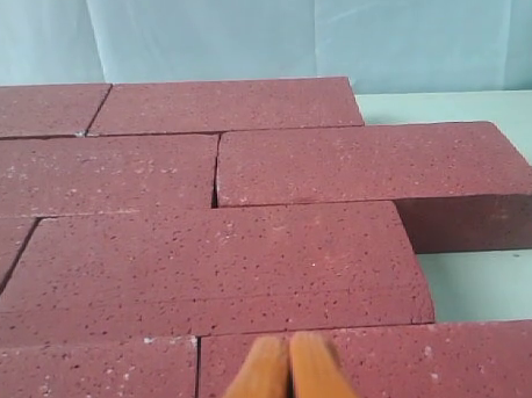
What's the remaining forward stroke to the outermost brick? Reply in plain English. The forward offset of the outermost brick from the gripper's fingertips along the approach axis is 0.313 metres.
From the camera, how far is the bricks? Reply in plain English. The depth at the bricks is 0.336 metres.
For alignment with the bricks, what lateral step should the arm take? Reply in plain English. The off-center distance of the bricks from the gripper centerline is 0.050 metres left.
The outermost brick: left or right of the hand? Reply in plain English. The side of the gripper that the outermost brick is on is the right.
